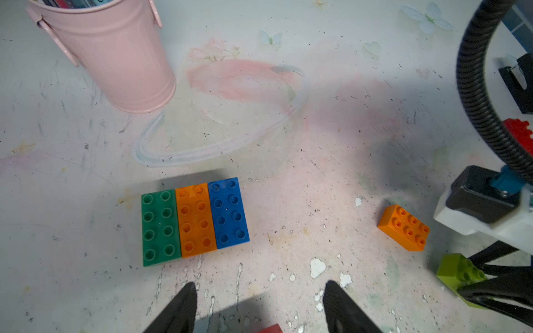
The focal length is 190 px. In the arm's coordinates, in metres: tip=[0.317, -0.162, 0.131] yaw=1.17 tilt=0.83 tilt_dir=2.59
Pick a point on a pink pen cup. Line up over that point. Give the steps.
Pink pen cup: at (115, 57)
Where the gripper would land: (244, 266)
Error right in the image: about -0.136 m
Error up in the image: about 0.185 m
Image right, in the arm's axes = (cos(yaw), sin(yaw)) = (cos(1.17), sin(1.17)) = (0.390, 0.921)
Image up, in the arm's axes = (-sin(yaw), cos(yaw)) = (-0.921, 0.390)
Move = error right * image right + error up * image up = -0.136 * (0.390, 0.921) + 0.185 * (-0.921, 0.390) = (-0.223, -0.053) m
New position = tip + move = (0.317, -0.162) + (-0.223, -0.053) = (0.094, -0.215) m
Distance to move = sqrt((-0.223)^2 + (-0.053)^2) = 0.229 m
Lined up already (within 0.02 m)? 0.229 >= 0.02, so no
